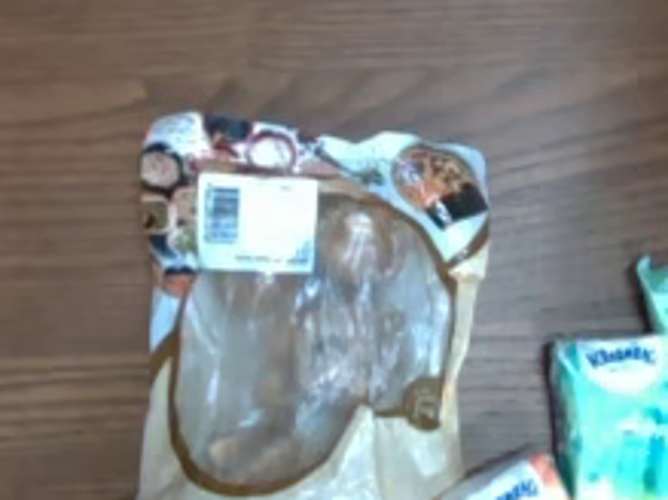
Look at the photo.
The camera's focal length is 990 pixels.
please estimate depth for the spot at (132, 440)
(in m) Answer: Roughly 0.438 metres.
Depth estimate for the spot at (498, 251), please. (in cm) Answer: Roughly 44.4 centimetres.
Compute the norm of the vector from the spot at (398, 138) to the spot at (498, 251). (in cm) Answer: Roughly 6.8 centimetres.
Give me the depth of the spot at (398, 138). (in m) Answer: Roughly 0.432 metres.
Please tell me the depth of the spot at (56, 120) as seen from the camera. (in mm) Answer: Roughly 460 millimetres.
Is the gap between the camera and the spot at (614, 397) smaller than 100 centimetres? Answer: Yes.
